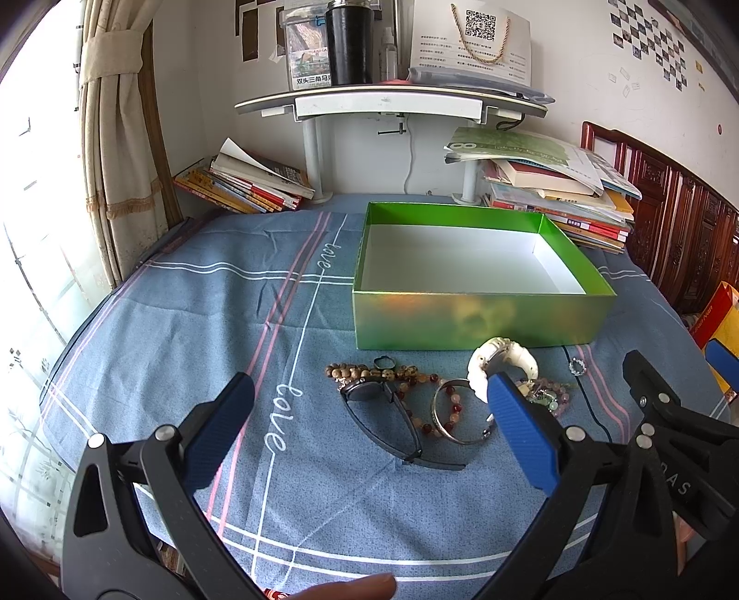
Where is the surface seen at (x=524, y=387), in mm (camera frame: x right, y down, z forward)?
(129, 79, 201)

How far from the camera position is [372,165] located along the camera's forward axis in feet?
2.048

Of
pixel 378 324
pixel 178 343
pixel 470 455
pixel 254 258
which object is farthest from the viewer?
pixel 254 258

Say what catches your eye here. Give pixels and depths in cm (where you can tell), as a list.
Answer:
- empty green box (476,318): 23.8 cm
- white watch (506,358): 23.7 cm
- small silver ring (577,365)
- brown bead bracelet (364,372)
- silver bangle (456,413)
- black watch (388,415): 21.8 cm

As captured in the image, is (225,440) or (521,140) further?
(521,140)

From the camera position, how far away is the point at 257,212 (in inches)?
21.40

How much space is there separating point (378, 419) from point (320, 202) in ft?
1.648

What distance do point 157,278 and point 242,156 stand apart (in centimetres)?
27.0

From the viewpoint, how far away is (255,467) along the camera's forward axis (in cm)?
17.8

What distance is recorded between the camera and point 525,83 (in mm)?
377

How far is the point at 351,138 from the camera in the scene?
58.3 cm

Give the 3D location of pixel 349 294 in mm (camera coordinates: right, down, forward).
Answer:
(-23, 2, 343)

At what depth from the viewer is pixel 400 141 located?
58.1cm

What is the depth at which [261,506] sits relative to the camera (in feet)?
0.504

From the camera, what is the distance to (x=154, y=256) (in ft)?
1.469

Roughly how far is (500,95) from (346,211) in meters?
0.366

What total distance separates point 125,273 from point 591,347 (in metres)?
0.738

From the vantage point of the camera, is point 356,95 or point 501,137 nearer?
point 356,95
